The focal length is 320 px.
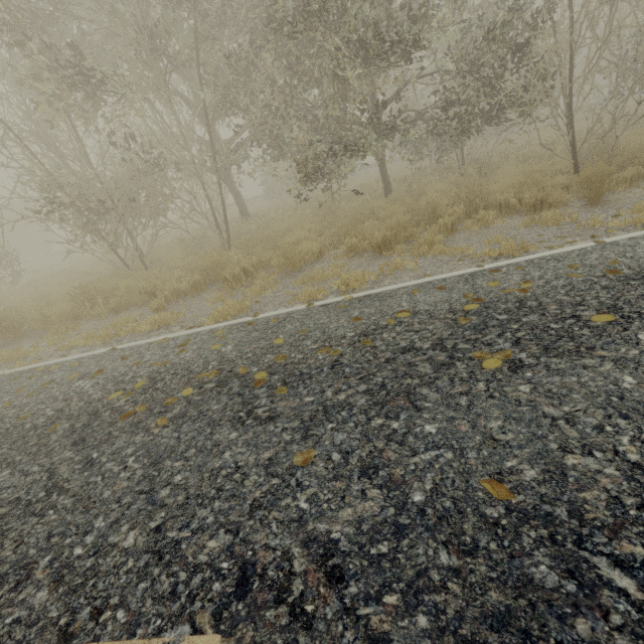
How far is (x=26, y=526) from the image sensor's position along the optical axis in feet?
6.73

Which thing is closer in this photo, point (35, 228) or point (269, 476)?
point (269, 476)

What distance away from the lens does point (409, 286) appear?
13.8ft

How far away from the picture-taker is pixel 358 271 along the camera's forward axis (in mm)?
5441

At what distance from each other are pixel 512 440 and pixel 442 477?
452 mm

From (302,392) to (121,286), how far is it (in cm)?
629

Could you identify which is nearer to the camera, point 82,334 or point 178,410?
point 178,410

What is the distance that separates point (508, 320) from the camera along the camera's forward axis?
2.81 m

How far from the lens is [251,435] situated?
229 cm

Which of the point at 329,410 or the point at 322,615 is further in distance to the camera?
the point at 329,410

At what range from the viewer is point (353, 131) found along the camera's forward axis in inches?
356

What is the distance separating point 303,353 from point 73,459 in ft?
6.72

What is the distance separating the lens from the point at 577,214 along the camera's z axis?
17.1 ft

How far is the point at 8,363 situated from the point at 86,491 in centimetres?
576

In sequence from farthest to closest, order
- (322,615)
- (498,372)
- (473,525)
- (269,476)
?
(498,372) → (269,476) → (473,525) → (322,615)

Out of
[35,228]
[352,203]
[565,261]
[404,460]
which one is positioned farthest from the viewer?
[35,228]

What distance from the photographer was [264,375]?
2.96 meters

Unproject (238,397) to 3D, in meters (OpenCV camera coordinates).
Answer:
(-0.71, 0.65, 2.76)

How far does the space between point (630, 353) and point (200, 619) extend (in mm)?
2812

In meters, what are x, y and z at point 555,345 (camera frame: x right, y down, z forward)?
(1.70, 0.17, 2.34)

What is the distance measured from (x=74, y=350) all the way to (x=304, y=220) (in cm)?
692

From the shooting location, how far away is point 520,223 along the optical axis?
5848mm

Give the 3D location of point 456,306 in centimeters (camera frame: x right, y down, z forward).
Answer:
(138, -16, 330)
